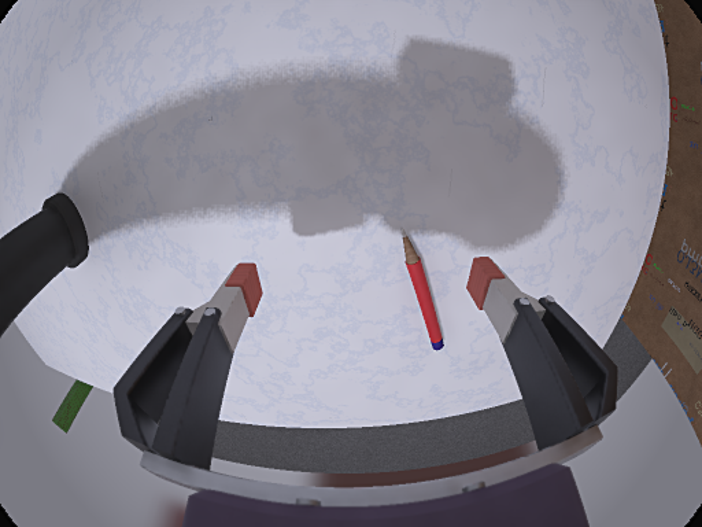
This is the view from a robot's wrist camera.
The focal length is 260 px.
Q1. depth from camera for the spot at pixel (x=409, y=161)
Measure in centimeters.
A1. 15.4 centimeters

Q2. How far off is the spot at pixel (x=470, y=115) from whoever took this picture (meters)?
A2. 0.135 meters

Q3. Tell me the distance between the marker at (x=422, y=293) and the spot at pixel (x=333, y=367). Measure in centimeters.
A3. 13.0 centimeters

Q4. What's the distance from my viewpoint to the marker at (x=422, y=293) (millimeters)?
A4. 192 millimeters

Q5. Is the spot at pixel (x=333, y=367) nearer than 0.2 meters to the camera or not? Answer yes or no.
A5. no

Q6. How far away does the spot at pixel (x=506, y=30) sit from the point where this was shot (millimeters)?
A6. 100 millimeters

